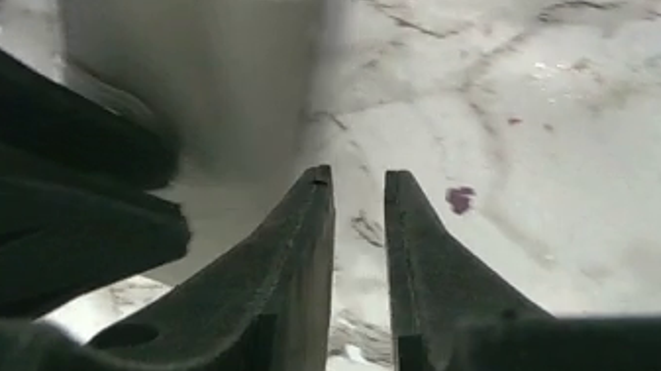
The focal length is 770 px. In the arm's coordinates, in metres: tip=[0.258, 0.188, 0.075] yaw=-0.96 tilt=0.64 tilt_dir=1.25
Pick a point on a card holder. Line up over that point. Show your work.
Card holder: at (193, 22)
Spot straight below the gripper: (464, 82)
Offset right in the picture ≈ -0.061 m
Offset up in the picture ≈ 0.019 m
Picture right, in the arm's axes = (cos(yaw), sin(yaw)) = (cos(-0.96), sin(-0.96)) = (0.574, -0.819)
Picture up, in the arm's axes = (-sin(yaw), cos(yaw)) = (0.819, 0.574)
Move = offset right × picture right + offset up × picture up = -0.061 × (0.574, -0.819) + 0.019 × (0.819, 0.574) = (-0.019, 0.061) m
New position = tip + move = (0.258, 0.188) + (-0.019, 0.061) = (0.239, 0.249) m
Length of the move = √((-0.019)² + 0.061²) = 0.064 m
Already lined up (within 0.02 m)? 0.064 ≥ 0.02, so no
